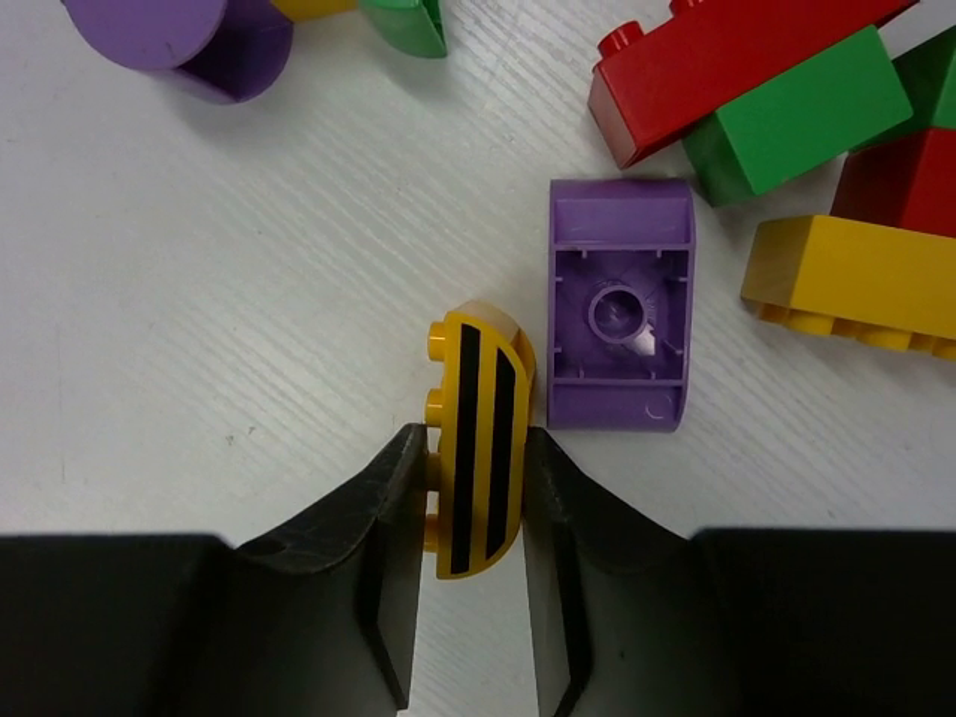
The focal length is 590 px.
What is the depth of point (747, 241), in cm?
14.5
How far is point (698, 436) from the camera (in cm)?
15.5
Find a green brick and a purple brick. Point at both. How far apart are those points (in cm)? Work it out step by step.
Green brick: pixel (841, 97), depth ≈ 11.1 cm
Purple brick: pixel (622, 232), depth ≈ 13.1 cm
Difference across the image ≈ 4.3 cm
Depth difference = 13.1 - 11.1 = 2.0 cm
Distance = sqrt(difference across the image^2 + depth difference^2) = sqrt(4.3^2 + 2.0^2) = 4.7 cm
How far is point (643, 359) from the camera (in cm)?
13.4
